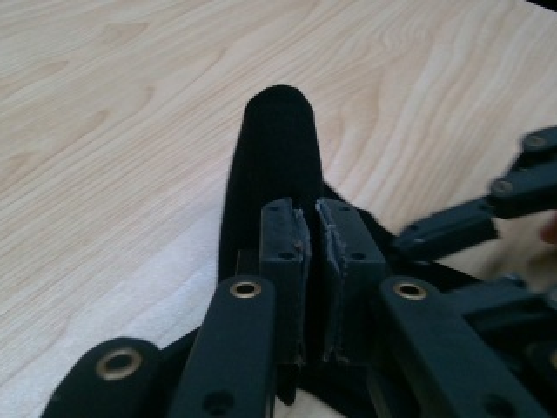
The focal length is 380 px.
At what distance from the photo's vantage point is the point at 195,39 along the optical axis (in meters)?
0.271

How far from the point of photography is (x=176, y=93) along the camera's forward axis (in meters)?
0.233

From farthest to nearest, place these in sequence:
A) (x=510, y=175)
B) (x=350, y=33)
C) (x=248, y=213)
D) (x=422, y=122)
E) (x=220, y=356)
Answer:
1. (x=350, y=33)
2. (x=422, y=122)
3. (x=510, y=175)
4. (x=248, y=213)
5. (x=220, y=356)

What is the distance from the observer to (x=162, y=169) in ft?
0.641

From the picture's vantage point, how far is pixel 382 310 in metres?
0.067

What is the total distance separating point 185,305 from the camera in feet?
0.506

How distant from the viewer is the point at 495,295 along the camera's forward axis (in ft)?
0.356

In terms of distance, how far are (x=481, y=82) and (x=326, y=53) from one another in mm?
113

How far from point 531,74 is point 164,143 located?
27.5 centimetres

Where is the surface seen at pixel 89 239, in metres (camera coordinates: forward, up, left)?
(0.167, -0.014, 0.085)

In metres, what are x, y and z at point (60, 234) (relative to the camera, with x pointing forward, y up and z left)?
(0.167, -0.011, 0.099)

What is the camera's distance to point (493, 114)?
253mm

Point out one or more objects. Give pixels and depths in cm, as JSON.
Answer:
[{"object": "sock", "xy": [274, 148], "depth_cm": 10.7}]

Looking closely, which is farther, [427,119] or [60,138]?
[427,119]

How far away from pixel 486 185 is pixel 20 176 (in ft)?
0.808

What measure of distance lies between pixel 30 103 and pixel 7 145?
34 millimetres

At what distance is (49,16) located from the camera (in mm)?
269

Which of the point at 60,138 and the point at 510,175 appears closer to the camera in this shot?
the point at 510,175
